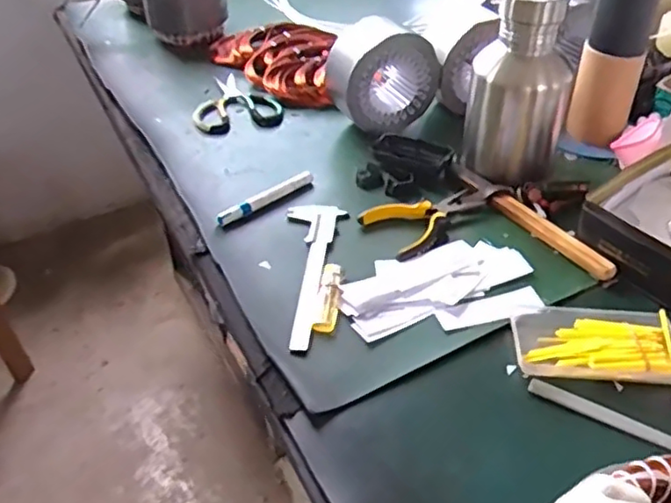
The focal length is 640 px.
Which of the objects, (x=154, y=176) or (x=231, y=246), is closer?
(x=231, y=246)

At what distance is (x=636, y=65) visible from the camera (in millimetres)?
829

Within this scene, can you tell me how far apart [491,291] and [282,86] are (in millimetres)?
547

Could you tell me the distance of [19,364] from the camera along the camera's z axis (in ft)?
4.89

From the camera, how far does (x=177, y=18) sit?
116.5 cm

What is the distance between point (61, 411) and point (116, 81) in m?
0.83

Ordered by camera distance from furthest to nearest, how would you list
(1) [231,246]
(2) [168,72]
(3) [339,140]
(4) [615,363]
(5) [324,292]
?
(2) [168,72] > (3) [339,140] > (1) [231,246] > (5) [324,292] > (4) [615,363]

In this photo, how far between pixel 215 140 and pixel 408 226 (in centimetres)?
34.9

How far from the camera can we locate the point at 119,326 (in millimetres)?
1664

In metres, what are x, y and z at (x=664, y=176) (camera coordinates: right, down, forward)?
(0.424, -0.096, 0.794)

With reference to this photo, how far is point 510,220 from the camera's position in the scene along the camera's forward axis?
753mm

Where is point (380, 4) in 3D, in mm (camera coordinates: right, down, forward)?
(120, -654, 1647)

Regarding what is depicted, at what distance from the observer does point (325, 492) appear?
1.662 feet

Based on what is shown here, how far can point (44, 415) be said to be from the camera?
4.958ft

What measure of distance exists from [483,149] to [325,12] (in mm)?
892

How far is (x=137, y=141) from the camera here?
933mm

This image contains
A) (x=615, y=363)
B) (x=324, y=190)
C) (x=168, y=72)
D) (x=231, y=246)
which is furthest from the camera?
(x=168, y=72)

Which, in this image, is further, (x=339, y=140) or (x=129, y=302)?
(x=129, y=302)

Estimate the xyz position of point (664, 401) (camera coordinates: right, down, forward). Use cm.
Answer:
(29.6, 13.5, 56.4)

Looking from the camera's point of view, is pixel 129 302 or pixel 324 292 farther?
pixel 129 302

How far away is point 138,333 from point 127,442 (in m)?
0.32

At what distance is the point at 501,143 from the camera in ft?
2.61

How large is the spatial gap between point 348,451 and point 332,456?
0.54 inches
